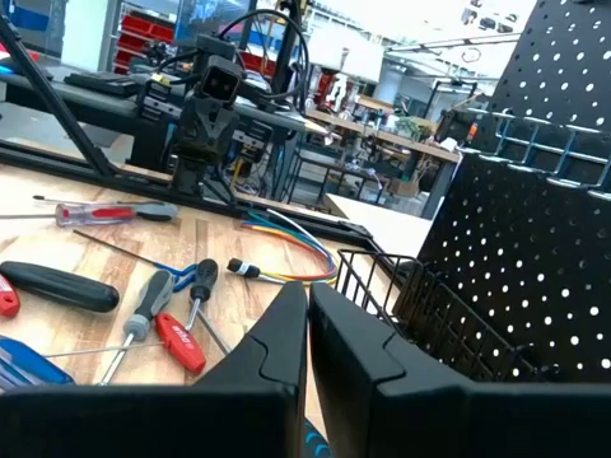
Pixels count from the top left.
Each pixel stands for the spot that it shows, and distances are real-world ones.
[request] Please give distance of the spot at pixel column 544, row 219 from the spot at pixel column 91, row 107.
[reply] ~1.053 m
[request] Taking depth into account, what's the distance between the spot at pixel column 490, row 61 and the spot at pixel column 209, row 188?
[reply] ~4.105 m
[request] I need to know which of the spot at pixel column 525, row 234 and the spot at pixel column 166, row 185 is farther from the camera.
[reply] the spot at pixel column 166, row 185
